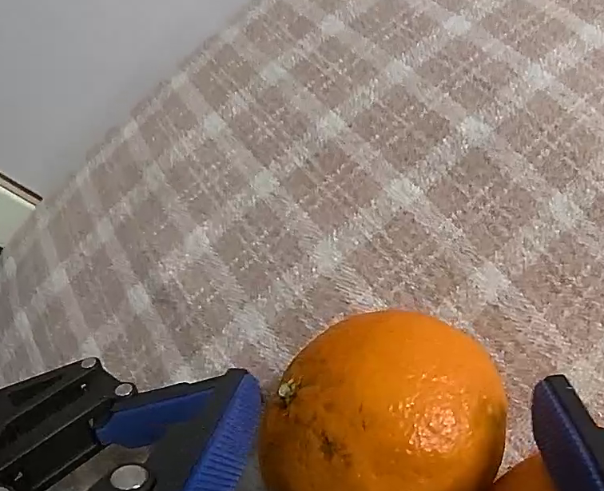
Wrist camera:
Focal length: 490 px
1. How do pixel (333,169) and the big orange at (384,429) compare, which is closer to the camera?
(A) the big orange at (384,429) (B) pixel (333,169)
A
2. Find the depth of pixel (174,107).
(A) 10 inches (B) 16 inches
A
3. Determine whether pixel (598,141) or pixel (271,180) is closer to the camera.
(A) pixel (271,180) (B) pixel (598,141)
B
4. Quick one: pixel (482,446) or pixel (546,269), which is farther out from the camera?
(A) pixel (482,446) (B) pixel (546,269)
B
5. Checking: how far is pixel (319,449) from my camera right now?
(A) 4 inches (B) 7 inches
A
6. In three-dimensional space, how far apart are the big orange at (384,429) and pixel (482,446)?
(A) 1 inch (B) 2 inches
A
7. From pixel (598,141), how far is pixel (271,180)?
(A) 5 inches (B) 3 inches
A
